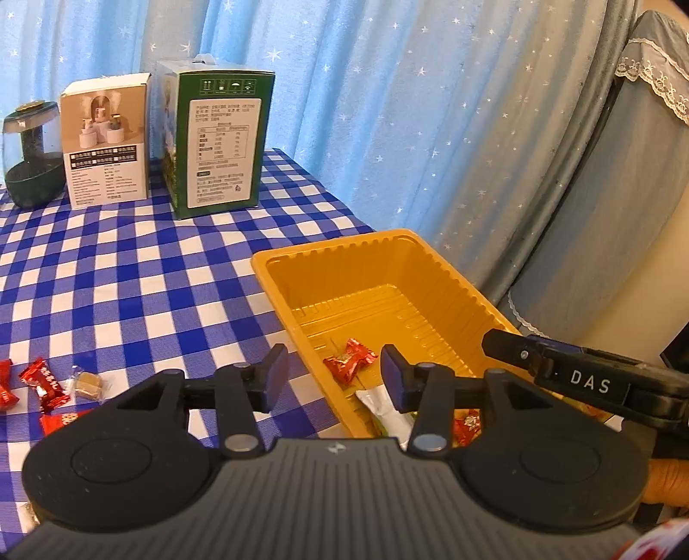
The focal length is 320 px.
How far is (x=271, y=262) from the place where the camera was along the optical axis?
294 mm

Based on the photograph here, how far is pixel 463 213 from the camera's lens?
1.08 metres

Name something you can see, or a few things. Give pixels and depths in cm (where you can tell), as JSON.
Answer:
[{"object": "flat red packet", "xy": [65, 420]}, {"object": "dark glass jar", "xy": [30, 155]}, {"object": "blue checked tablecloth", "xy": [129, 276], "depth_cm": 30.3}, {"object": "white wrapper", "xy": [386, 409]}, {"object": "brown clear-wrapped sweet", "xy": [88, 384]}, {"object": "white box", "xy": [106, 140], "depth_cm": 33.4}]

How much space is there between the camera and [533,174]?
0.90 meters

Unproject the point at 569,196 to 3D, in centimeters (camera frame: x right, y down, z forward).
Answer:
(82.2, -26.6, 89.4)

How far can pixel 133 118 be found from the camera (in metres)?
0.34

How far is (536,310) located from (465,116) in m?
0.73

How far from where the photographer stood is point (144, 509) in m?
0.04

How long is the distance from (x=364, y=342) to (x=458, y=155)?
31.58 inches

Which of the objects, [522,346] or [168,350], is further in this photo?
[168,350]

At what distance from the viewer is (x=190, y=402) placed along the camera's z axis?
8.6 cm

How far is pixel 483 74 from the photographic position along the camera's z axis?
703 millimetres

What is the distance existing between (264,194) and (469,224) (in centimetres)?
85.4

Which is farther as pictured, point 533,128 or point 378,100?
point 533,128

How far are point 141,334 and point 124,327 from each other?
0.02 m

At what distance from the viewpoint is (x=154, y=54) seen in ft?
1.39

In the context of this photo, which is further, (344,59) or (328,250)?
(344,59)

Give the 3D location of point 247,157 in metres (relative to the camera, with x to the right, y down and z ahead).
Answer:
(-0.118, -0.154, 0.403)
